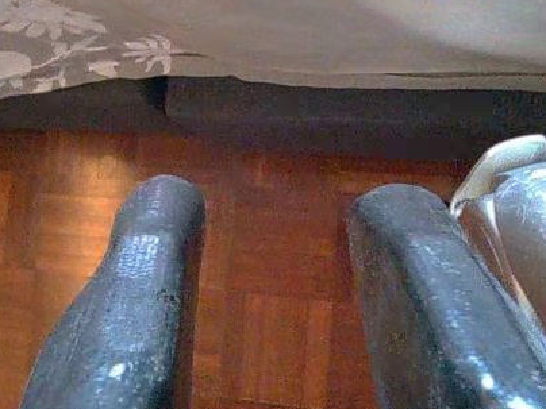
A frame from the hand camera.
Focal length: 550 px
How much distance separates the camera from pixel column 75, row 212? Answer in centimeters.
75.1
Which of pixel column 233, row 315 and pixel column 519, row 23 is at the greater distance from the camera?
pixel column 233, row 315
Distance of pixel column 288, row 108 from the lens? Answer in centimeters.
45.3
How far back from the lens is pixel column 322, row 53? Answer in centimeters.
37.0
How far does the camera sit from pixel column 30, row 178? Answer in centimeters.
76.5
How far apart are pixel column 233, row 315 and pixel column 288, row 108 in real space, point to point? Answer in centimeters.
34.1
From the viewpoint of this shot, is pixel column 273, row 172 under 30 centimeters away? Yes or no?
No.
